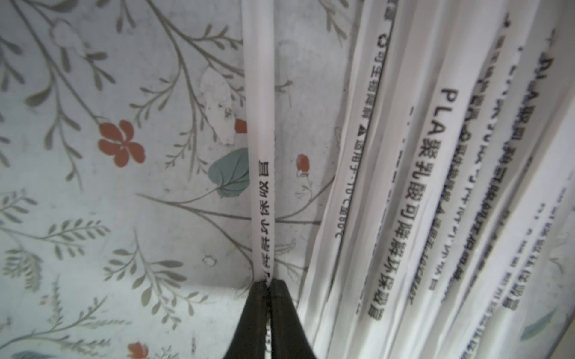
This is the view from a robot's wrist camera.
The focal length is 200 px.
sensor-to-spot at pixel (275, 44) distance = 0.072 m
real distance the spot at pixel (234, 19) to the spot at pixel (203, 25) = 0.011 m
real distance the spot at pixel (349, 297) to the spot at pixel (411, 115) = 0.074 m
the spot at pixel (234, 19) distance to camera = 0.071 m
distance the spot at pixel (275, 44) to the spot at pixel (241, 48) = 0.013 m
